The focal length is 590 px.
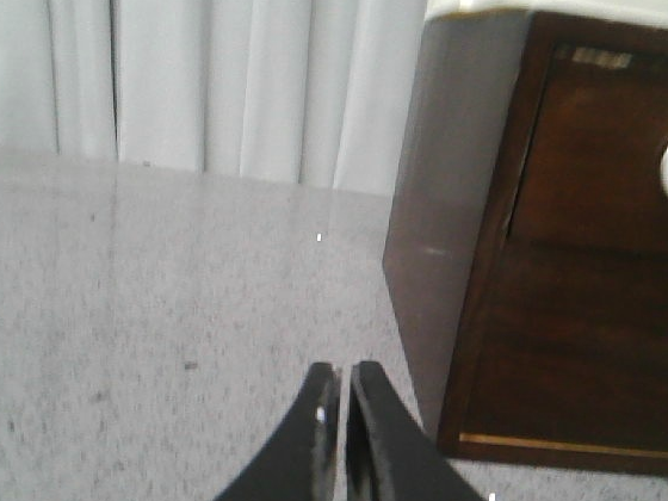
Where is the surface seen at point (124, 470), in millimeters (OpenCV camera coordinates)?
(-92, 97, 267)

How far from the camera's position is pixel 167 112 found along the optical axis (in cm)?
73.6

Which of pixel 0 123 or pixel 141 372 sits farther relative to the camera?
pixel 0 123

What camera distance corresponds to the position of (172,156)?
0.758 metres

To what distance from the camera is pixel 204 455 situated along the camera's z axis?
0.281 m

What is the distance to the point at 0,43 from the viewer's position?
711 millimetres

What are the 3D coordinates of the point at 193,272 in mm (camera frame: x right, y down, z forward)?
(-113, 18, 476)

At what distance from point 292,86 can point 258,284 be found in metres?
0.345

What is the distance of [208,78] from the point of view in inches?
28.77

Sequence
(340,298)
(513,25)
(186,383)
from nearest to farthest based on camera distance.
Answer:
(513,25) → (186,383) → (340,298)

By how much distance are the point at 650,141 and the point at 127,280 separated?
359 mm

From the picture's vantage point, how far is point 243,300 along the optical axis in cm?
43.9

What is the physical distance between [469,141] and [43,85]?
0.627 metres

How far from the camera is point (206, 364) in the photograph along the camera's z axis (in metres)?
0.353

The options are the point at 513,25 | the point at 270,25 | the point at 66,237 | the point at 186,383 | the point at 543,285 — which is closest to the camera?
the point at 513,25

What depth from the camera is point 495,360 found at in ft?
0.919

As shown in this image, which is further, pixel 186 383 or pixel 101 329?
pixel 101 329

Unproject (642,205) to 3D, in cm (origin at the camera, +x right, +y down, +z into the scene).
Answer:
(13.4, -1.9, 25.3)

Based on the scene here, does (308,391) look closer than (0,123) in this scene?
Yes

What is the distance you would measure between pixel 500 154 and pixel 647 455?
0.176 meters

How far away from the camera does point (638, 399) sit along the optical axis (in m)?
0.288

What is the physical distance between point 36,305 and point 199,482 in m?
0.200

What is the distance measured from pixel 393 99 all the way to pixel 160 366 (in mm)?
497
